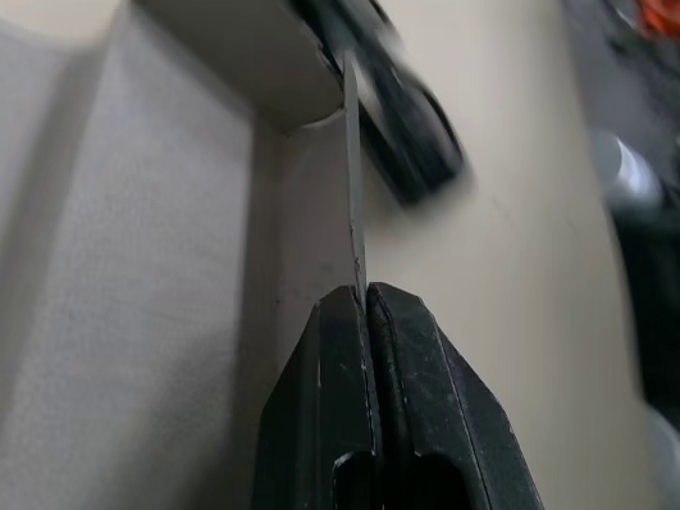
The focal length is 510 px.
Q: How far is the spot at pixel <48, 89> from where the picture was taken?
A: Somewhere near 13.9 cm.
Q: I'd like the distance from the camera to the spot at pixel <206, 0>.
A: Around 13.2 cm.
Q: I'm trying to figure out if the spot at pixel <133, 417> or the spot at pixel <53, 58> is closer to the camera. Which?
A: The spot at pixel <133, 417>, by the look of it.
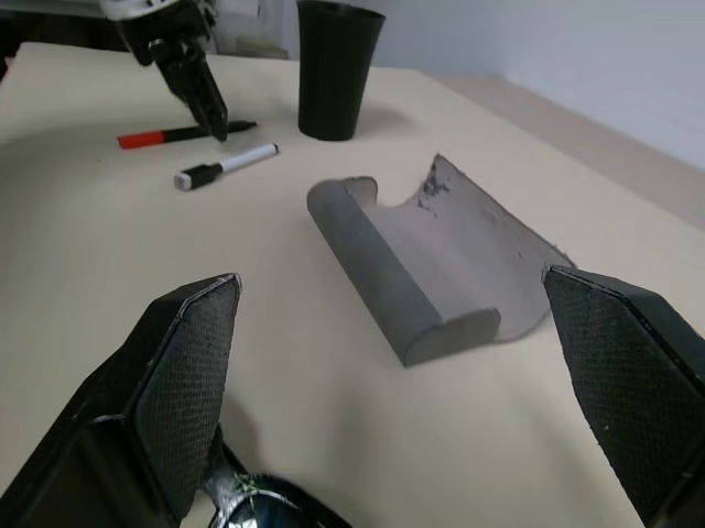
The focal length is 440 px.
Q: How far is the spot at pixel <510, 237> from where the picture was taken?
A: Somewhere near 26.2 cm.
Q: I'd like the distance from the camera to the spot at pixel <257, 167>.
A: Around 35.9 cm.
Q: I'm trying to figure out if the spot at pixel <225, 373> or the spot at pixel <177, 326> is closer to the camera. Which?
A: The spot at pixel <177, 326>, by the look of it.
